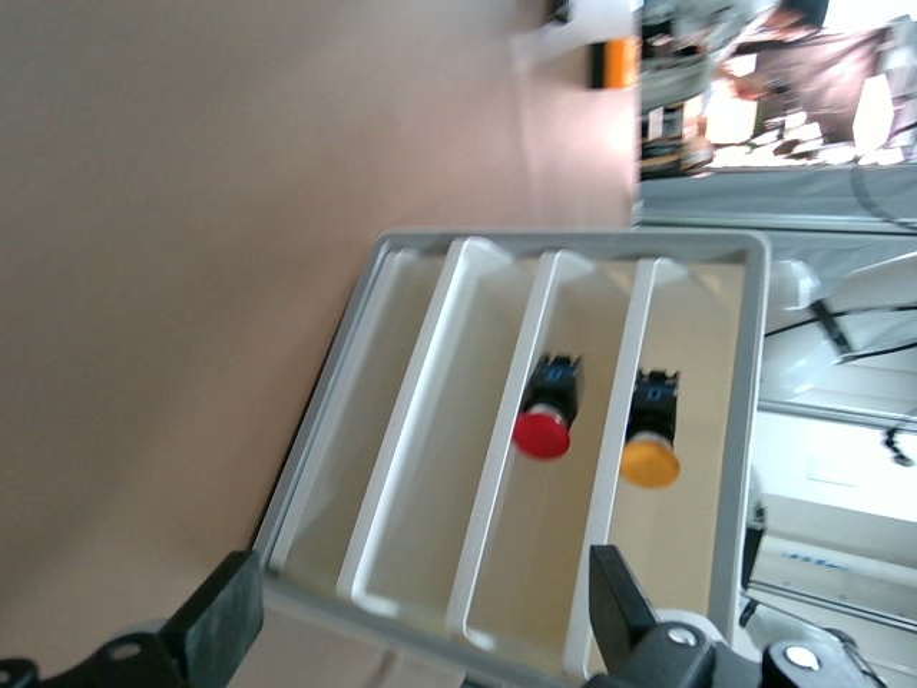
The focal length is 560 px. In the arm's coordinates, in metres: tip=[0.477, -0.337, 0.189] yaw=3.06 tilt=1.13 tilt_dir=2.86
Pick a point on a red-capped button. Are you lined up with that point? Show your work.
Red-capped button: at (539, 433)
Where the gripper would land if lowered straight down: (39, 445)
Error right in the image ≈ 0.186 m
Error up in the image ≈ -0.039 m (as if seen from straight overhead; perspective puts the point's pixel above the landing spot)
Image right, in the arm's axes = (cos(yaw), sin(yaw)) = (cos(3.06), sin(3.06)) = (-0.997, 0.082)
Image up, in the arm's axes = (-sin(yaw), cos(yaw)) = (-0.082, -0.997)
Move = error right * image right + error up * image up = 0.186 * (-0.997, 0.082) + (-0.039) * (-0.082, -0.997) = (-0.182, 0.054) m
Goal = tip + move = (0.477, -0.337) + (-0.182, 0.054) = (0.295, -0.283) m
Length of the move = sqrt((-0.182)^2 + 0.054^2) = 0.190 m
Lined up (within 0.02 m)? 0.190 >= 0.02, so no
